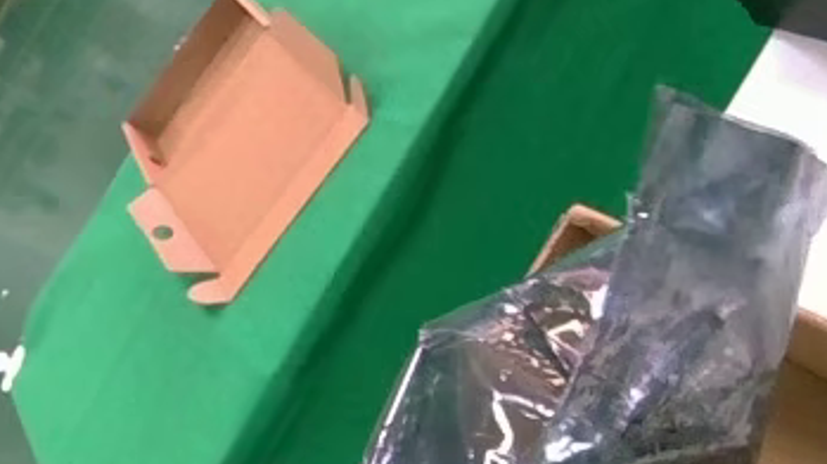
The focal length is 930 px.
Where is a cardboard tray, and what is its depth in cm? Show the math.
Pixel: (242, 126)
Opposite edges: (152, 244), (311, 36)
Apparent size = sqrt((311 - 152)^2 + (244 - 36)^2) = 262 px
Physical size: about 29.5 cm
Distance from the camera = focal length * physical size / apparent size = 930 * 29.5 / 262 = 104.7 cm
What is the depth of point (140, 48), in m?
4.211
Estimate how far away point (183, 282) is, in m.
1.055
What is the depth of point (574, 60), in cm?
89.0
